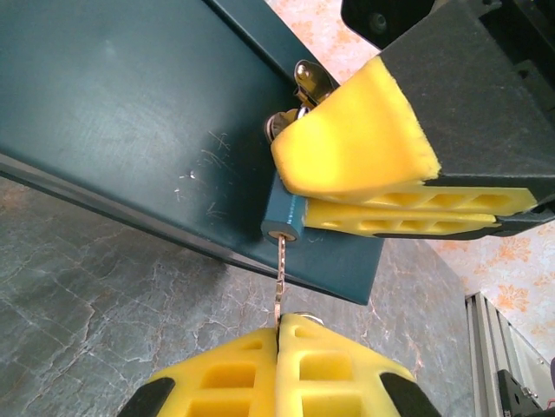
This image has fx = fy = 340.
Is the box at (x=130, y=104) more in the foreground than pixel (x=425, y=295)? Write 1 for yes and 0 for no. 1
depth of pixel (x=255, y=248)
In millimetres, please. Around 110mm.
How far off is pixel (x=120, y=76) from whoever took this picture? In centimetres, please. Around 8.4cm.
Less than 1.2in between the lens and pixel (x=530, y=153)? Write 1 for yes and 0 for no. 0
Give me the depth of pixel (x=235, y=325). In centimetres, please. That's 21.9cm.
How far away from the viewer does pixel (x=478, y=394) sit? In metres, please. It's about 0.369m away.
